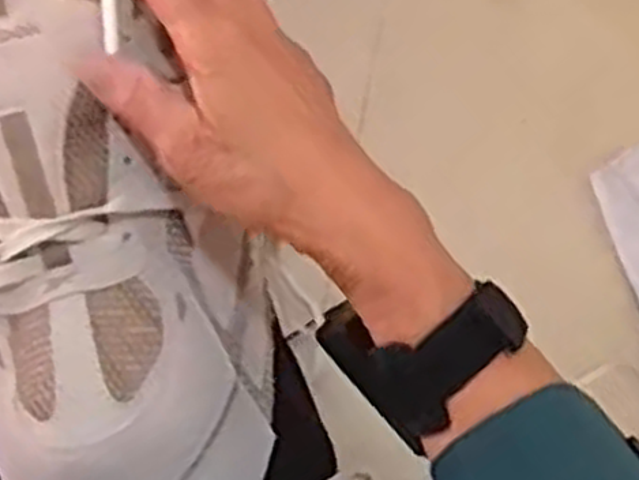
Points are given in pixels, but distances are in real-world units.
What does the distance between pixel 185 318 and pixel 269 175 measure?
80 mm

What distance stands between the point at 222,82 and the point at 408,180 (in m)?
0.573

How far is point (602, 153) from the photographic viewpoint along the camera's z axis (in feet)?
2.948

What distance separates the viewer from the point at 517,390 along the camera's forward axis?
0.344 meters

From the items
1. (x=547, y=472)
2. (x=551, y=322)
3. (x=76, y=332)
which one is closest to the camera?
(x=547, y=472)

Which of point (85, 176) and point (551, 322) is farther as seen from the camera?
point (551, 322)

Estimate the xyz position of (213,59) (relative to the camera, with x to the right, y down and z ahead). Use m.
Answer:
(-0.039, -0.067, 0.363)

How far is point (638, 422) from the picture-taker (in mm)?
825

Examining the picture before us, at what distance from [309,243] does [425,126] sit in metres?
0.592

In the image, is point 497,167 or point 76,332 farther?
point 497,167

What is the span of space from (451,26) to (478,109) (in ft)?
0.287

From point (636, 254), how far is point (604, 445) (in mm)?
566

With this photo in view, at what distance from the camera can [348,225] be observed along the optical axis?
352 mm

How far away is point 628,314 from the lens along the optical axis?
85.7 centimetres

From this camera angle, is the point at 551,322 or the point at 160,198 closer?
the point at 160,198

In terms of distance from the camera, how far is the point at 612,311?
2.820 ft

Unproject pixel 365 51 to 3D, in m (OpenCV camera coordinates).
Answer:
(0.045, -0.184, 0.943)

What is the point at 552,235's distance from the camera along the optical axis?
886mm

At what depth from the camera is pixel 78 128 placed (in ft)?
1.265

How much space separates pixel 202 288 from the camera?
413 mm

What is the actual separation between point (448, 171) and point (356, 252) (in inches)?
22.87

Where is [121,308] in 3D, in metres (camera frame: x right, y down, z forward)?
(-0.078, 0.027, 0.395)

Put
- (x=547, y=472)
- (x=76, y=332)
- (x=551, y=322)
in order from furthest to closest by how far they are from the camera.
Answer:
(x=551, y=322) → (x=76, y=332) → (x=547, y=472)
